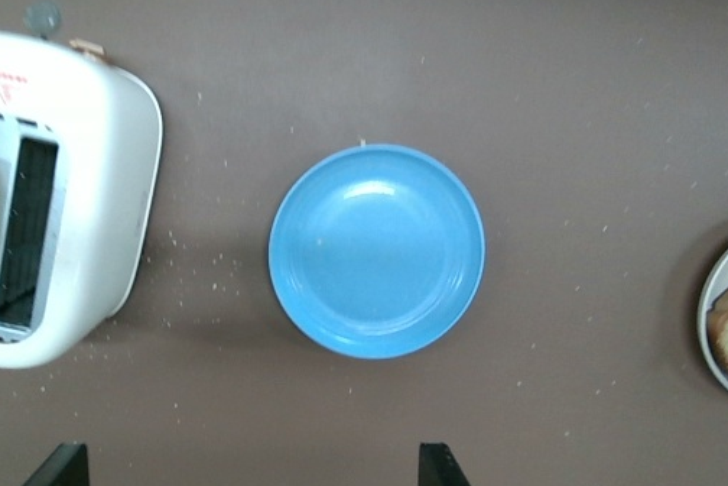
1. Of the toaster at (70, 125) and the blue plate at (377, 237), which do my fingertips lie closer to?
A. the blue plate
B. the toaster
B
